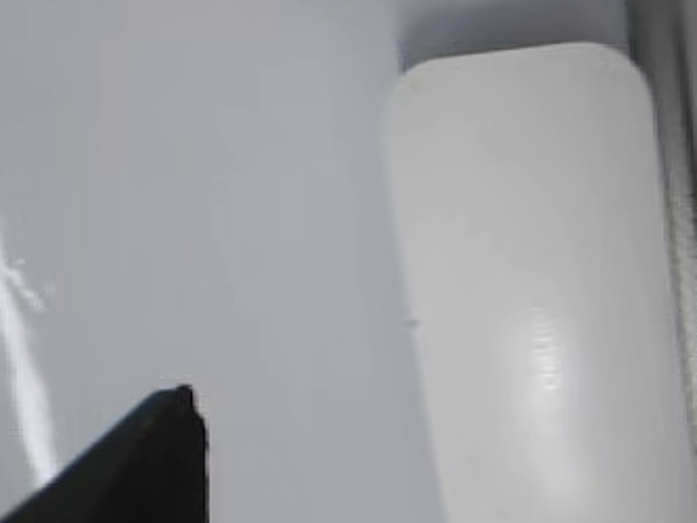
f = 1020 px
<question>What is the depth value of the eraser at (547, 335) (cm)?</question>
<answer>around 24.7 cm</answer>
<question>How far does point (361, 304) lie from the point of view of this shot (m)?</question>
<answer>around 0.275 m</answer>
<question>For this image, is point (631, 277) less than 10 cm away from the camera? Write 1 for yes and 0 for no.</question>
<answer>0</answer>
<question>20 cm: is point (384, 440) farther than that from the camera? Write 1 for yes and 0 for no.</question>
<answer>1</answer>
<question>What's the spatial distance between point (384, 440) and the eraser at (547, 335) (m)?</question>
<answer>around 0.061 m</answer>
